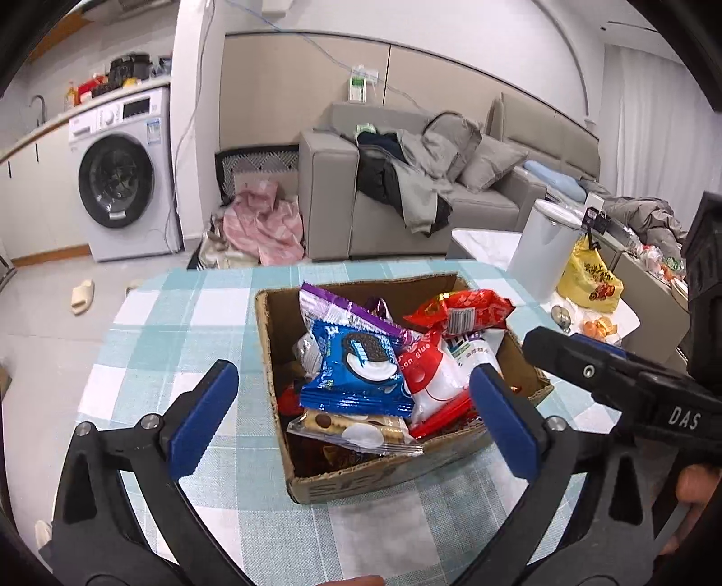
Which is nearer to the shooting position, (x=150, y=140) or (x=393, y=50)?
(x=150, y=140)

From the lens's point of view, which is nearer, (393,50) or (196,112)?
(196,112)

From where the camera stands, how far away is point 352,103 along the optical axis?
1.626m

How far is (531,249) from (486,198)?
1137 millimetres

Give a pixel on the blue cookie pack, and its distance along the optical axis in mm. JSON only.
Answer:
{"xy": [357, 370], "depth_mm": 179}

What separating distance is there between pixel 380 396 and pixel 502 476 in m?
0.217

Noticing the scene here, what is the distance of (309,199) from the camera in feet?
4.512

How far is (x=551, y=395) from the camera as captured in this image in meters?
0.321

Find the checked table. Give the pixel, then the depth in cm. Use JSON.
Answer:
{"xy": [181, 334], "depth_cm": 37.0}

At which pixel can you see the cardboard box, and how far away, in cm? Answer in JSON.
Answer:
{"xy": [388, 478], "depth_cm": 19.6}

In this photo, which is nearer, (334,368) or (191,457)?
(191,457)

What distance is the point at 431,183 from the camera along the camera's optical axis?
143.1 centimetres

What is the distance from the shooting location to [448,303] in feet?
0.760

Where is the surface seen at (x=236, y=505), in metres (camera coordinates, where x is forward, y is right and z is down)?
(0.195, -0.119, 0.226)

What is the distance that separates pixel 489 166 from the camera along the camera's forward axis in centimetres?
166.8

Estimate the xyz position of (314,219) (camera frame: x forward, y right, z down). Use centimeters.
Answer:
(142.0, -20.5, -33.4)

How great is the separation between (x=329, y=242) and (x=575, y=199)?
2.214 meters

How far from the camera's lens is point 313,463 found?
0.725 ft

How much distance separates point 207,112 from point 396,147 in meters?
1.210

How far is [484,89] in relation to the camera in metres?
1.792

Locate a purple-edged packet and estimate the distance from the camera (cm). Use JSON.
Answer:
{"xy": [343, 311], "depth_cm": 24.0}
